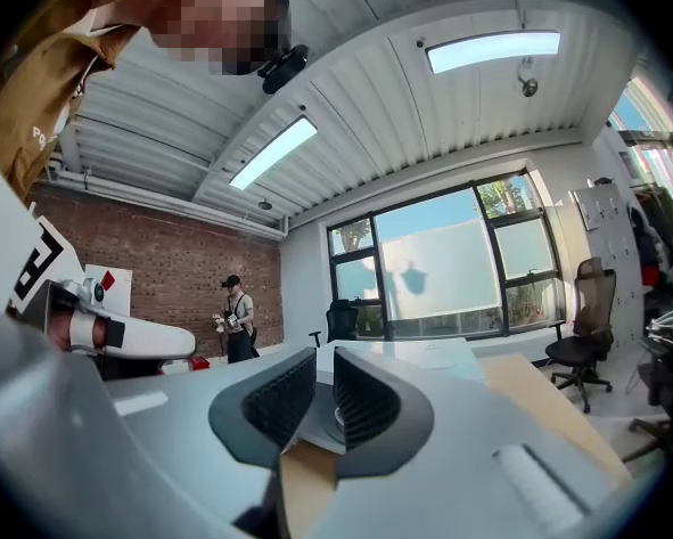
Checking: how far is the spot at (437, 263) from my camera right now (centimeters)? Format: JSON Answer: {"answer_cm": 226}
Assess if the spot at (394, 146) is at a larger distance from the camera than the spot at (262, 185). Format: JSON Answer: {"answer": false}
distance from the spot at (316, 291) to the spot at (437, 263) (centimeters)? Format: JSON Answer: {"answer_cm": 200}
